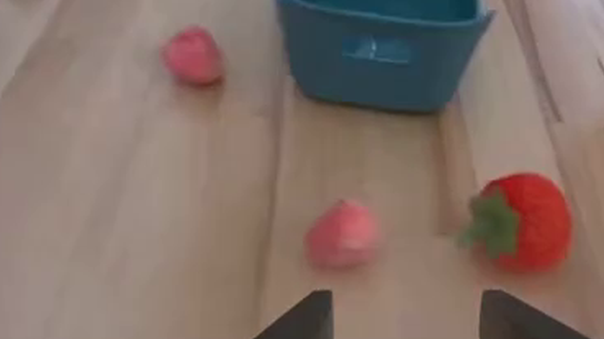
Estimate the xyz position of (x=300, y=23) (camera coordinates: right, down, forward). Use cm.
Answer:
(0.0, -6.2, 23.6)

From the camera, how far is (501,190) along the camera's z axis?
19.8cm

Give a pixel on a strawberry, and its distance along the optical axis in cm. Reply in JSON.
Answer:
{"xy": [524, 221], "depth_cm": 19.0}

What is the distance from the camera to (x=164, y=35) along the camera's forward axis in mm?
322

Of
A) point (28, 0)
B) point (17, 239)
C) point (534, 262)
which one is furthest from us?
point (28, 0)

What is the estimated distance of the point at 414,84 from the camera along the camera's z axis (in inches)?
9.83

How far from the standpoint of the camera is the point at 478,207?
203 millimetres

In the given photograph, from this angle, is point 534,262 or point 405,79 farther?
point 405,79

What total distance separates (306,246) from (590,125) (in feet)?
0.562

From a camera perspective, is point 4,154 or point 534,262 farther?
point 4,154

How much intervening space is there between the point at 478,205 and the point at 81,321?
15.5cm

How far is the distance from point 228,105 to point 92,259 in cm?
10.2

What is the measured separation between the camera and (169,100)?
0.926ft

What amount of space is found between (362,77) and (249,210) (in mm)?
81

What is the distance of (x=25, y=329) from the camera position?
197 millimetres

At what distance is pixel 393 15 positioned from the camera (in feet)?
1.076

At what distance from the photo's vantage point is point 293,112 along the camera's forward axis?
0.906 ft

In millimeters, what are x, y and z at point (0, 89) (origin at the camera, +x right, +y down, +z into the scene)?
(-149, -39, 289)
